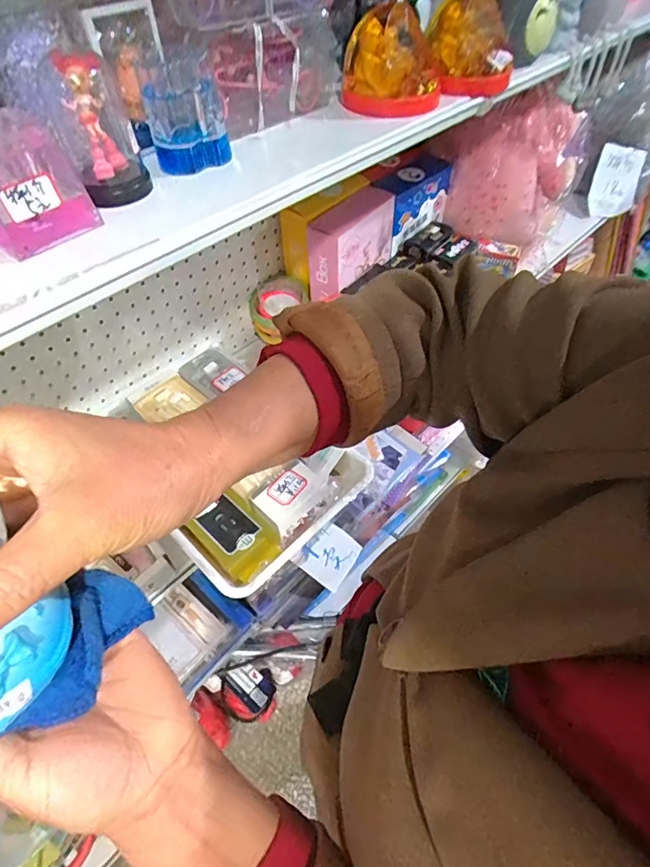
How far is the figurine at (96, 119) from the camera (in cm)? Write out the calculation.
Endpoints: (61, 49), (123, 206)
Real size ~ 13.1 cm
Size in the image = sqrt((123 - 61)**2 + (206 - 49)**2) = 169 px
Focal length ~ 470 px
Depth = focal length * real size / size in the image = 470 * 13.1 / 169 = 36.4 cm
